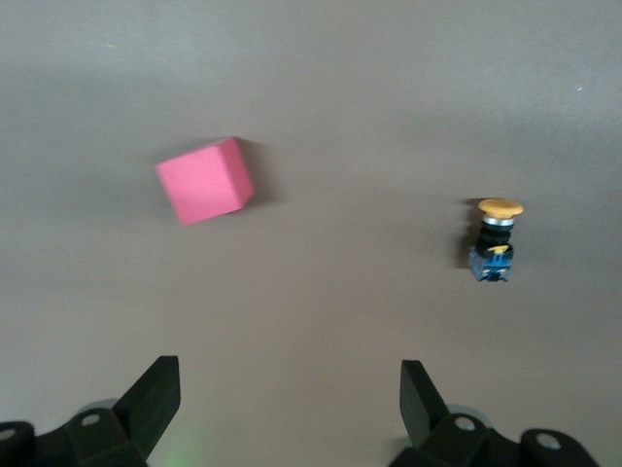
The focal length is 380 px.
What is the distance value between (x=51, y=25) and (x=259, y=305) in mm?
341

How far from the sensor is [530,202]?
1.251 ft

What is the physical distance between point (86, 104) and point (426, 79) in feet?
1.080

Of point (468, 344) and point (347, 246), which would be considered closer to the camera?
point (347, 246)

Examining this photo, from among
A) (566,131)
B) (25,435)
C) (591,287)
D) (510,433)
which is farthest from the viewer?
(510,433)

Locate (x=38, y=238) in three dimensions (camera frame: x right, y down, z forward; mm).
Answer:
(-316, 1, 428)

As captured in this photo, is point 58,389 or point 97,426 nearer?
point 97,426

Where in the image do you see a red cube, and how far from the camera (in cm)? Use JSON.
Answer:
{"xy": [205, 179], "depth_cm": 32.9}

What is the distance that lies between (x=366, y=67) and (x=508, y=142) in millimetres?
154

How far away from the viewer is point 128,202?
0.405 meters

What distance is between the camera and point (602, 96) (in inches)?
13.41

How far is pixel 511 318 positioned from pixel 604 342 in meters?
0.115

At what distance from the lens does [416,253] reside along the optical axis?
0.409 meters

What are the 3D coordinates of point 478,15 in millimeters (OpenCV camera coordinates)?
(142, -192, 322)

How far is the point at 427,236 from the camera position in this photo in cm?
40.1

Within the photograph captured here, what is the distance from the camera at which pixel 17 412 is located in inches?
21.02

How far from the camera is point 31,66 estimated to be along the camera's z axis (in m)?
0.358

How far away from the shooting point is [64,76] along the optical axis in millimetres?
359
